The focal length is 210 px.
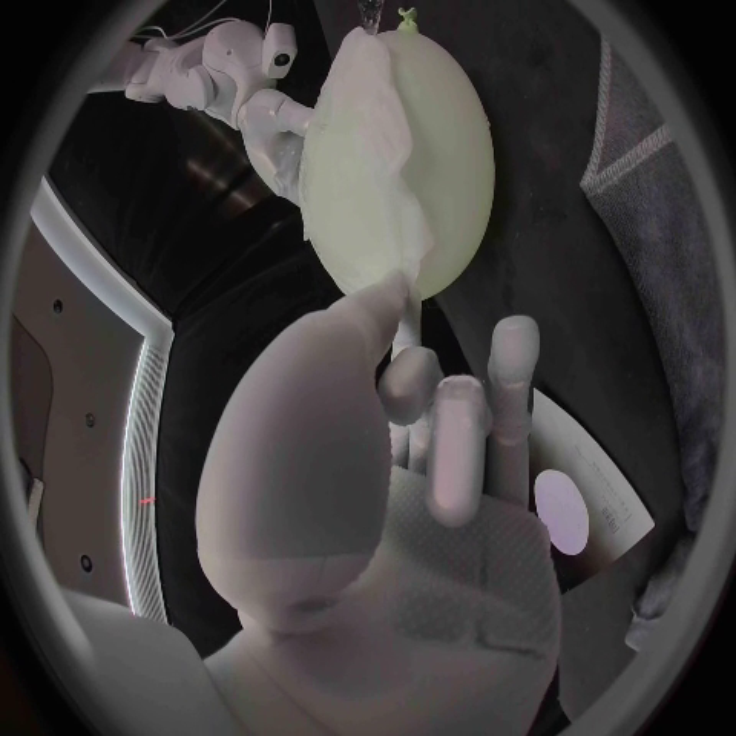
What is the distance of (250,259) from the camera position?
86.2cm

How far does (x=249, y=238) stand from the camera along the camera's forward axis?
0.853 metres

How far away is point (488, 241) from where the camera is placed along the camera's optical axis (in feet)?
0.490

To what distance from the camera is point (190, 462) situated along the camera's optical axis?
2.230ft

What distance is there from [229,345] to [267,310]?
225mm

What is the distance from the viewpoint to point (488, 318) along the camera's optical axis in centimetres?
19.5

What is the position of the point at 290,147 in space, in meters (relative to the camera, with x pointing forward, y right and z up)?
(0.172, -0.091, 0.198)

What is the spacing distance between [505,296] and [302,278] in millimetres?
750

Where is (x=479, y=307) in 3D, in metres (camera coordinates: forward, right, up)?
(0.203, 0.116, 0.053)

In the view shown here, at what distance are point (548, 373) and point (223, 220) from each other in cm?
119.3

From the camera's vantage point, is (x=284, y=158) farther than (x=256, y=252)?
No

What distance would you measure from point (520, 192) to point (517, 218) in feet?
0.053

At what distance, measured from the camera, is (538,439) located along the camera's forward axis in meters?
0.157

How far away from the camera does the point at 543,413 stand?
0.467 ft

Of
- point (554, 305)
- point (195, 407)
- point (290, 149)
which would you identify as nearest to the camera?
point (554, 305)

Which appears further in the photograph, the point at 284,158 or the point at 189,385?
the point at 189,385

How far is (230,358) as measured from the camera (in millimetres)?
751

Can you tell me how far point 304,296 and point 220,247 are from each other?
1.940ft

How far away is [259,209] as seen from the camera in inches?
30.93

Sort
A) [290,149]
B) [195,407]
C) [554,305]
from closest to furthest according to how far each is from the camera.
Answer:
[554,305] → [290,149] → [195,407]

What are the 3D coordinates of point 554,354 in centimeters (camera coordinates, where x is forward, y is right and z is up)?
(12.4, 14.2, 0.8)

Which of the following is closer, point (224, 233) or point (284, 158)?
point (284, 158)

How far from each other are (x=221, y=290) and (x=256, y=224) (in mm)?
324
